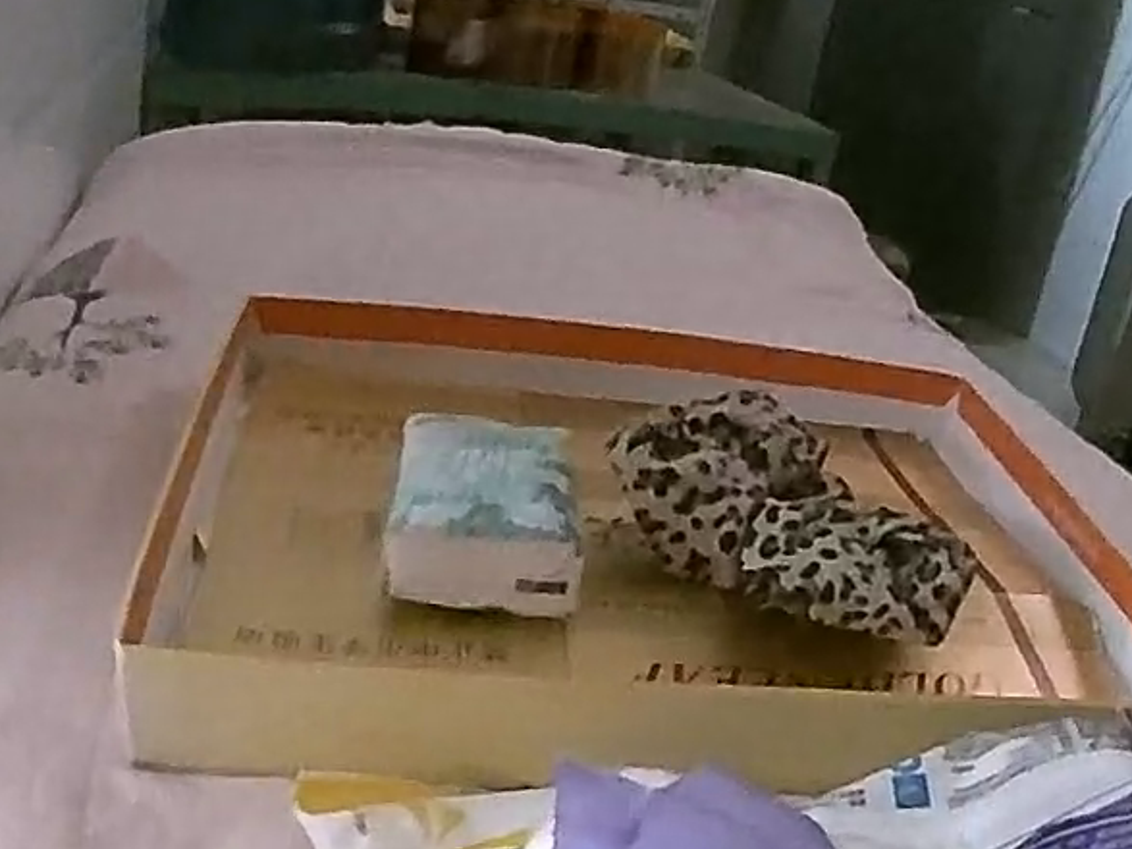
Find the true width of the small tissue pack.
5.2 cm

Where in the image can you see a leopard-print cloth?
(789,506)

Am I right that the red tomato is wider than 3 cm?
I'd need a view that shows the red tomato, and this one doesn't.

